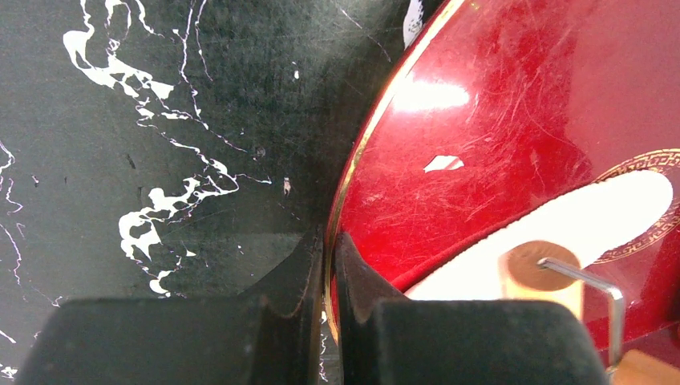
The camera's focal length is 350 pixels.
Operator: Tell me the distance from the viewpoint to the spot at (623,110). Tell me briefly.
Robot: Maybe 5.2 in.
Operator: Quick one: depth of the spot at (125,71)? Tell me briefly.
Robot: 4.2 in, roughly.
Operator: Depth reading at the spot at (629,278)? Answer in a sentence.
Robot: The spot at (629,278) sits about 7.7 in away.
Operator: When you look at this photo, can you tell me which of the two, the spot at (483,85) or the spot at (388,294), is positioned farther away from the camera that took it? Answer in a sentence.
Robot: The spot at (483,85) is deeper.
